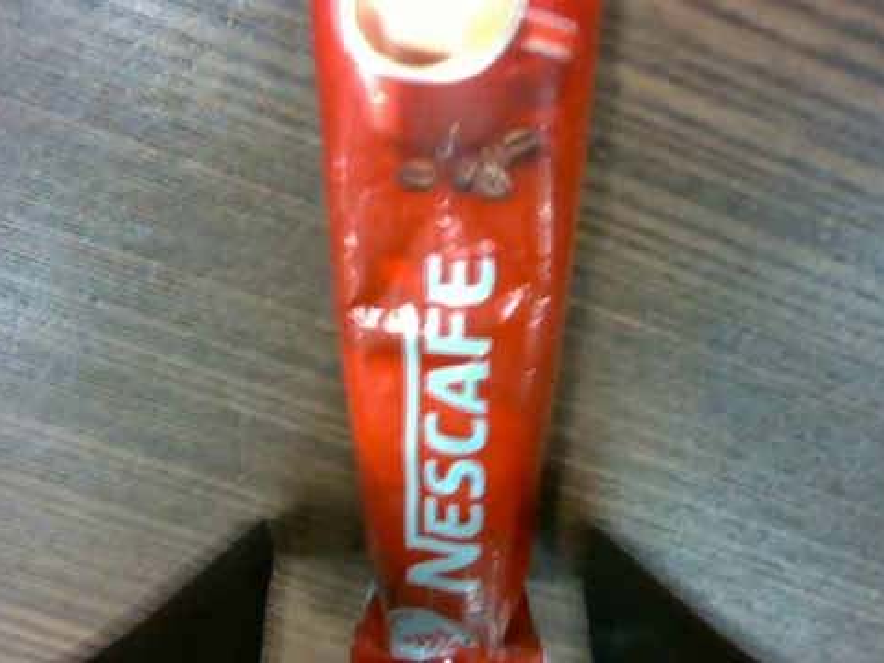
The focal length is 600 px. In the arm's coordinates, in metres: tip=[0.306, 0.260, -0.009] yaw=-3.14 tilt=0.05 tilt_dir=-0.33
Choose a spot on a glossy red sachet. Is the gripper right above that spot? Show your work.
Glossy red sachet: at (455, 76)
Spot straight below the gripper: (425, 549)
Gap right in the image ≈ 0.003 m
Gap up in the image ≈ 0.069 m
Image right, in the arm's axes = (cos(yaw), sin(yaw)) = (cos(-3.14), sin(-3.14)) = (-1.000, -0.002)
Image up, in the arm's axes = (-sin(yaw), cos(yaw)) = (0.002, -1.000)
Move = gap right × image right + gap up × image up = 0.003 × (-1.000, -0.002) + 0.069 × (0.002, -1.000) = (-0.003, -0.069) m
Goal = tip + move = (0.306, 0.260) + (-0.003, -0.069) = (0.303, 0.191) m
Length of the move = √((-0.003)² + (-0.069)²) = 0.069 m
Lined up (within 0.02 m)? 0.069 ≥ 0.02, so no
